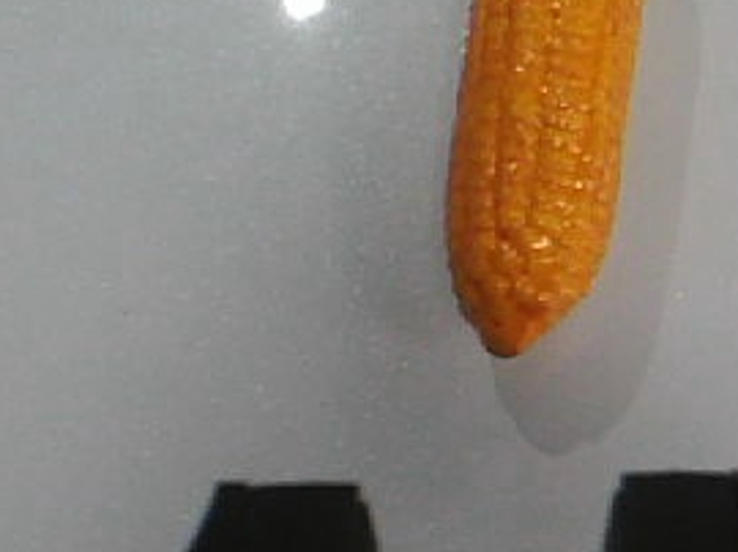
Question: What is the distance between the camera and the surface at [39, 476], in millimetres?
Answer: Estimated at 328 millimetres.

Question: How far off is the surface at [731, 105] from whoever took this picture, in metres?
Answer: That's 0.330 metres.

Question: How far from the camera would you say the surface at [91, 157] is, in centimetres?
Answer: 35.4 centimetres or so.

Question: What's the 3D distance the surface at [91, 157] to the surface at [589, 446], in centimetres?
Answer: 14.8 centimetres

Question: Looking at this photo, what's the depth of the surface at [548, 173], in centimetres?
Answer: 29.2 centimetres.

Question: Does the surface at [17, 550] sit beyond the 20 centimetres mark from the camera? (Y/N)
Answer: Y

